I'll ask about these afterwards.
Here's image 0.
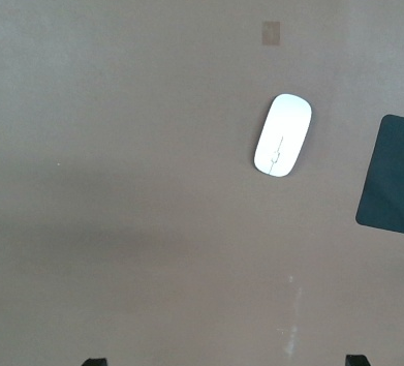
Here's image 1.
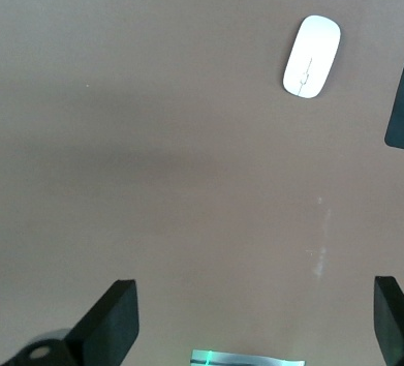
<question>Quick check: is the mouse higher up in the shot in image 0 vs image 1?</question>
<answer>no</answer>
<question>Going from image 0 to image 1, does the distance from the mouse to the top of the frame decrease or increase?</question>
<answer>decrease</answer>
